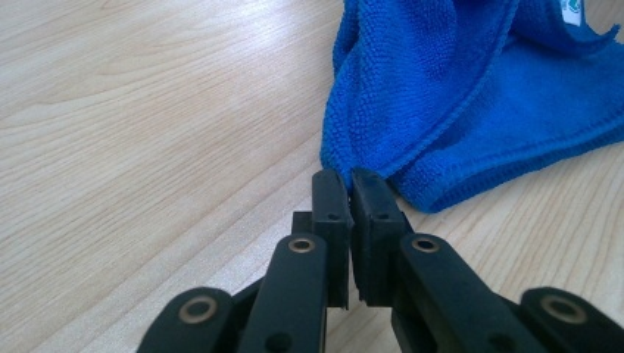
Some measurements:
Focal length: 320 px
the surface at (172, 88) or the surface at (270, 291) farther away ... The surface at (172, 88)
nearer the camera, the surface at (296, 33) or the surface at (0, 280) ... The surface at (0, 280)
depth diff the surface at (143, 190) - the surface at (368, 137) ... 2.8 cm
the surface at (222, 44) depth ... 17.5 cm
